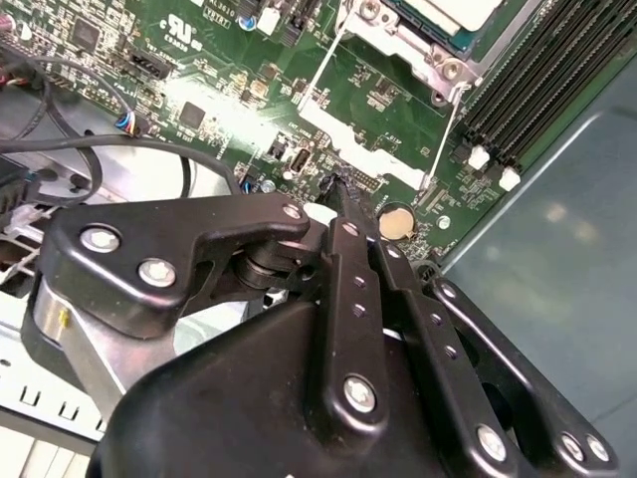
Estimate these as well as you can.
The camera depth at pixel 440,28 is 17.4 cm.
The camera depth at the metal socket at 413,44 is 17.8 cm.
The distance between the camera and pixel 76,380 comes out to 8.1 cm.
Of the pair pixel 99,379 and pixel 576,257, the one farther out is pixel 576,257.
